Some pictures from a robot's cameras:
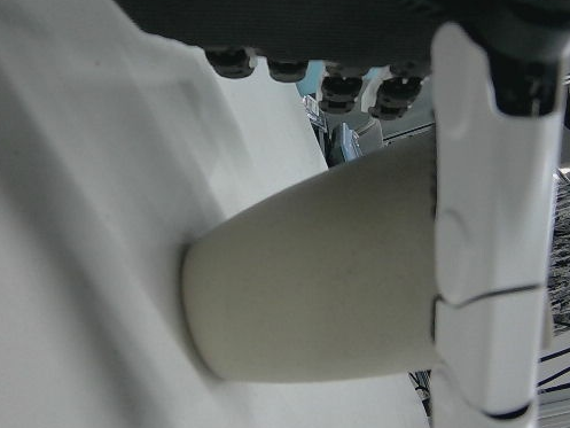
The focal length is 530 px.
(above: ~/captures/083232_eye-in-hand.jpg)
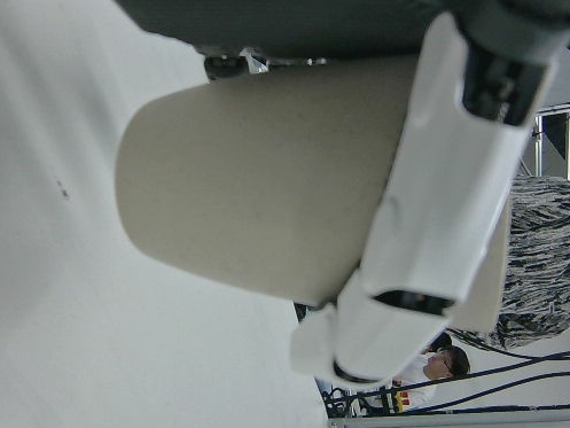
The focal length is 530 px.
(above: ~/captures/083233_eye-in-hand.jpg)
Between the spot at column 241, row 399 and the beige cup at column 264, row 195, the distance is 14.6 in.
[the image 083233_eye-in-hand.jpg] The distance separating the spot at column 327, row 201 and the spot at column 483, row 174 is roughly 1.5 in.
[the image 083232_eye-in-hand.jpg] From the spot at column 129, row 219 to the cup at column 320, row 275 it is 2.4 in.
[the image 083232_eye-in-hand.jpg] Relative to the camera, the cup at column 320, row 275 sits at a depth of 6.2 in.
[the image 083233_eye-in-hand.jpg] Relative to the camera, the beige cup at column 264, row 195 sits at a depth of 4.8 in.
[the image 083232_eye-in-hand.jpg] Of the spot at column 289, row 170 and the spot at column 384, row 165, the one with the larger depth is the spot at column 289, row 170.
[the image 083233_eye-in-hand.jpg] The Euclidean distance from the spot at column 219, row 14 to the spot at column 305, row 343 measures 3.0 in.
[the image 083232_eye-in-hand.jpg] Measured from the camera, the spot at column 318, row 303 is 6.3 in away.
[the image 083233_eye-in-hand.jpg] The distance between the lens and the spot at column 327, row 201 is 4.6 in.
